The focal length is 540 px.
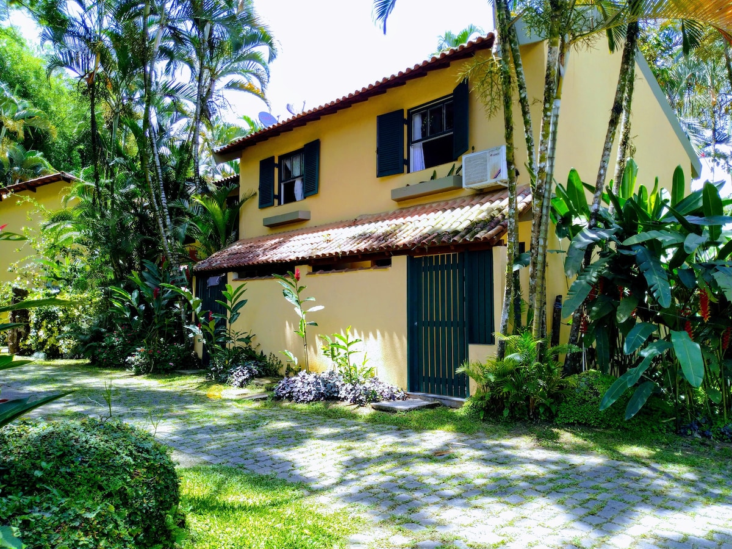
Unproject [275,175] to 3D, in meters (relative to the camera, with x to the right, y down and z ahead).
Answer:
(-2.38, -2.59, 14.12)

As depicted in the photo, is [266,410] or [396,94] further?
[396,94]

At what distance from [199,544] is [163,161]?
14.2 meters

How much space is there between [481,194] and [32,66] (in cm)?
3410

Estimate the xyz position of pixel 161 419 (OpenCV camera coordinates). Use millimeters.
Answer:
(-2964, 2104, 7805)

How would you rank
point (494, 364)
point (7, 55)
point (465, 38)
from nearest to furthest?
1. point (494, 364)
2. point (465, 38)
3. point (7, 55)

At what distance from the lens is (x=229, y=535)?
11.7 feet

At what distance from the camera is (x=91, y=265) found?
15742mm

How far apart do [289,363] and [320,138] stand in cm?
535

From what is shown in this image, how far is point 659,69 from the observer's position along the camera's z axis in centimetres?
1505

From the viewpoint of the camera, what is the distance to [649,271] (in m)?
6.19

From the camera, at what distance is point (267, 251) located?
1244cm

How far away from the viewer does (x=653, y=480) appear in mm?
4906

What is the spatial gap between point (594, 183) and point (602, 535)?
8032mm

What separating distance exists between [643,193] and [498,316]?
2566mm

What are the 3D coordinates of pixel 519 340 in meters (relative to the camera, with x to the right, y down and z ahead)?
(1.97, 0.85, 6.91)

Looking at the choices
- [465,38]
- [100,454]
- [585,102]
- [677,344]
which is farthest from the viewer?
[465,38]

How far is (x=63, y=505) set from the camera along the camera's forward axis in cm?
263

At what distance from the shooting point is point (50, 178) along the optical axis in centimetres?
2078

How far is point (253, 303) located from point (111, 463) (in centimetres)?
971

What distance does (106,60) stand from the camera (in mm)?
14367

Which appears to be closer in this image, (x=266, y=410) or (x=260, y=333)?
(x=266, y=410)

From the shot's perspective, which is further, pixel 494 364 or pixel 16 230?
pixel 16 230
